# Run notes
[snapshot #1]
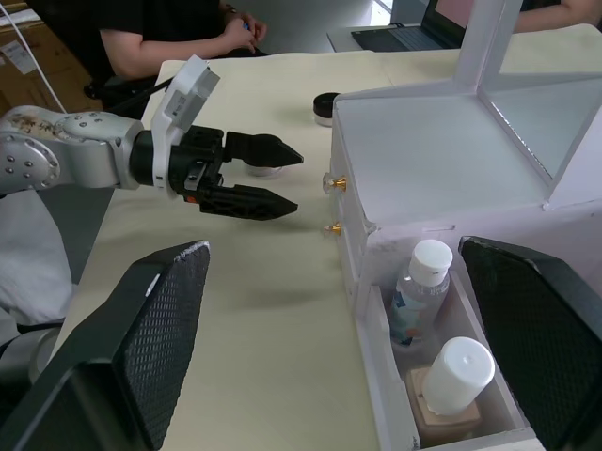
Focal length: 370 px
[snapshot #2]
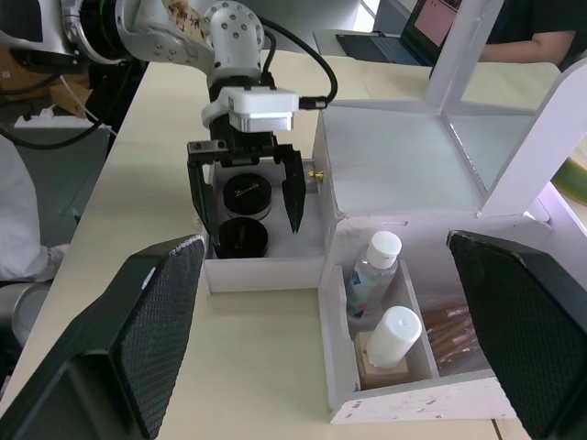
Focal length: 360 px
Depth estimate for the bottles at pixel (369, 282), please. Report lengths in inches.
11.2 in

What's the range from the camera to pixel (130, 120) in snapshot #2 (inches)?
20.2 in

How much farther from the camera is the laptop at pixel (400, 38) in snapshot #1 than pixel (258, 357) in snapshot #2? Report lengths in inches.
28.6 in

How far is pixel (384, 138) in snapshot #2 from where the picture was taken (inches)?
13.5 in

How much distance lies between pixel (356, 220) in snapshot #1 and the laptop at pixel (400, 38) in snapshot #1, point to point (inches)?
38.0 in

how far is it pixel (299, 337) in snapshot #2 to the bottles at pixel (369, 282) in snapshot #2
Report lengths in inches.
3.5 in

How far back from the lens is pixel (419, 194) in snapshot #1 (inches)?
9.5 in

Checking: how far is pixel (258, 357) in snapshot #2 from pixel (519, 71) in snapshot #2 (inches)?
33.8 in

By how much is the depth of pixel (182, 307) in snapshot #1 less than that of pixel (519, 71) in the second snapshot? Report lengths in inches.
28.4 in

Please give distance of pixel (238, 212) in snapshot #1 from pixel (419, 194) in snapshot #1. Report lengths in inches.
5.6 in

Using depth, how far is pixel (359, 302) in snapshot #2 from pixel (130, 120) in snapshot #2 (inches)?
16.3 in

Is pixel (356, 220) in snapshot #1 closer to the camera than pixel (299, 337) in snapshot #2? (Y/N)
Y

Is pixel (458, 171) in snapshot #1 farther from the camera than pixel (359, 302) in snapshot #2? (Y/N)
N

